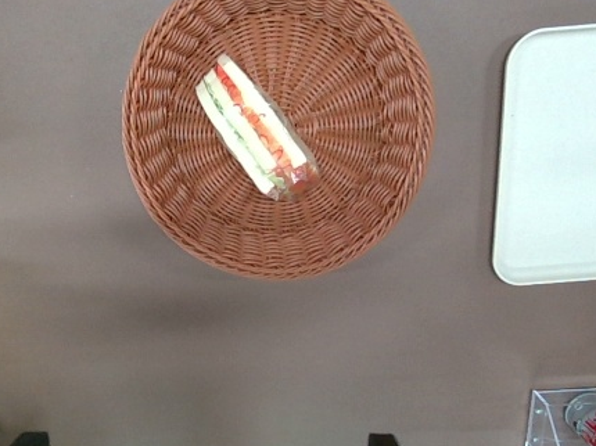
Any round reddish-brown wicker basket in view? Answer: Yes.
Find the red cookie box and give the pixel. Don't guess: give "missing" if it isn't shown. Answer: missing
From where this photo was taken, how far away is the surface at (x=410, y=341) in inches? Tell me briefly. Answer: The depth is 25.2 inches.
